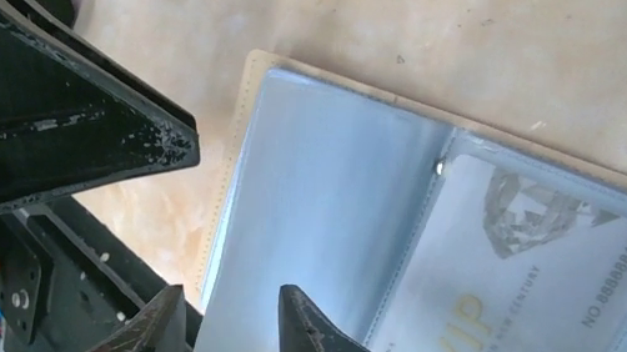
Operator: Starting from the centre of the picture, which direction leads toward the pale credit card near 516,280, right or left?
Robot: Right
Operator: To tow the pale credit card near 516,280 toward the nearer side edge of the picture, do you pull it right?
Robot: Yes
